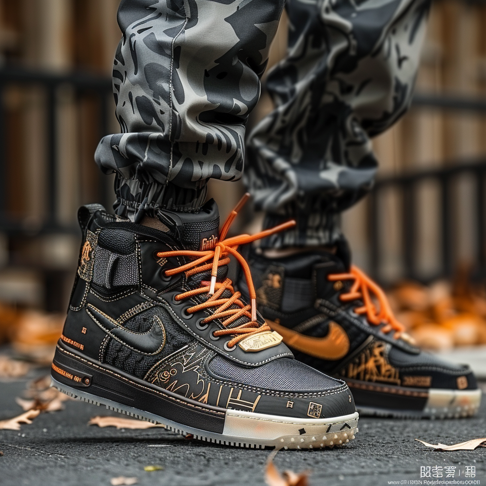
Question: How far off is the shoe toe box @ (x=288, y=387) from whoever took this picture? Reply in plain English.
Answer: It's roughly 986 mm from the lens.

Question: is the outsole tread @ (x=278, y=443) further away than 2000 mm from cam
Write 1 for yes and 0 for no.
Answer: 0

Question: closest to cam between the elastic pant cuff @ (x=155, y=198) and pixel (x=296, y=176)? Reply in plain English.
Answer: Looks like the elastic pant cuff @ (x=155, y=198).

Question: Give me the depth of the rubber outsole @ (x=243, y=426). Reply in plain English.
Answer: I'd estimate 978 mm.

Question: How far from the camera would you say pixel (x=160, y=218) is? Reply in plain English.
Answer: 1026 mm, roughly.

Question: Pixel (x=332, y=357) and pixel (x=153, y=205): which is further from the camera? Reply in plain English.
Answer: Pixel (x=332, y=357) is farther.

